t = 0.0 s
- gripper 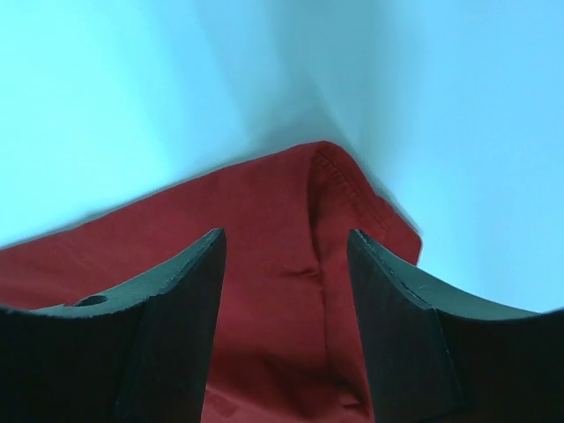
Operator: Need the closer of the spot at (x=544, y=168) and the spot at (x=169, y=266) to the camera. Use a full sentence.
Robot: Out of the spot at (x=544, y=168) and the spot at (x=169, y=266), closest to the camera is the spot at (x=169, y=266).
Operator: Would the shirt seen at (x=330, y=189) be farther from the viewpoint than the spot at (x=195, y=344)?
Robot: Yes
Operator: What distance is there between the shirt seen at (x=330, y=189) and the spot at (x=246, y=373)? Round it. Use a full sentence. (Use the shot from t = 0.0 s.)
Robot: From the shirt seen at (x=330, y=189) to the spot at (x=246, y=373) it is 7 inches.
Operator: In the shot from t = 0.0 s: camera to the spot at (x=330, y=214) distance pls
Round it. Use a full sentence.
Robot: The photo places the spot at (x=330, y=214) at a depth of 7 inches.
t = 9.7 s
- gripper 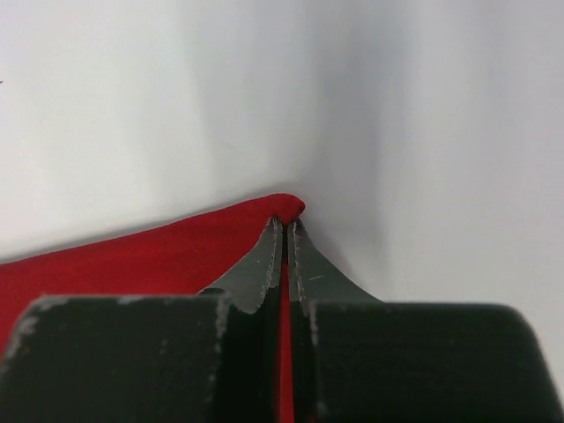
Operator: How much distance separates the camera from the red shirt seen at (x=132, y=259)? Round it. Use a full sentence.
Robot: The distance between the lens and the red shirt seen at (x=132, y=259) is 8 inches.
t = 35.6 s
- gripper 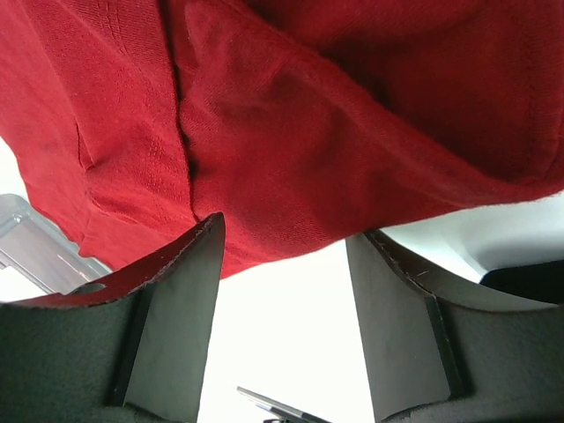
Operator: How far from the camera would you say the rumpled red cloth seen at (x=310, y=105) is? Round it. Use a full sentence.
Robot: The rumpled red cloth seen at (x=310, y=105) sits 4 inches from the camera.
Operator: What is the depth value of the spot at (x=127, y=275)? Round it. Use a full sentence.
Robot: The spot at (x=127, y=275) has a depth from the camera of 3 inches.
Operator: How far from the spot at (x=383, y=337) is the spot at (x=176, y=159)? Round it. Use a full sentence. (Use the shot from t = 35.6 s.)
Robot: The segment joining the spot at (x=176, y=159) and the spot at (x=383, y=337) has a length of 4 inches.
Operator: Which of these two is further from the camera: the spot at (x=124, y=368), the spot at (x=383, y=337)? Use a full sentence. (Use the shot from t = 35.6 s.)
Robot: Of the spot at (x=124, y=368) and the spot at (x=383, y=337), the one sitting further away is the spot at (x=383, y=337).
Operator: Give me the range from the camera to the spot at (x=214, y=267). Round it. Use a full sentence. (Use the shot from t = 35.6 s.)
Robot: From the look of it, the spot at (x=214, y=267) is 5 inches from the camera.
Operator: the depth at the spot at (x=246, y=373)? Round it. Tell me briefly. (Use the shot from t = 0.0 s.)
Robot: The spot at (x=246, y=373) is at a depth of 10 inches.
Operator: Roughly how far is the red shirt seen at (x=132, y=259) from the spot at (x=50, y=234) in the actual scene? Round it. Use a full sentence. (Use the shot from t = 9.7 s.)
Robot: Between the red shirt seen at (x=132, y=259) and the spot at (x=50, y=234), the distance is 2 inches.
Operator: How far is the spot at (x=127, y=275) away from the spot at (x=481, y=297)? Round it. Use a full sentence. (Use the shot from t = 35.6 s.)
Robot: The actual distance between the spot at (x=127, y=275) and the spot at (x=481, y=297) is close to 3 inches.
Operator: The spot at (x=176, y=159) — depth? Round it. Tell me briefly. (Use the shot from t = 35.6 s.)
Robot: The spot at (x=176, y=159) is at a depth of 6 inches.
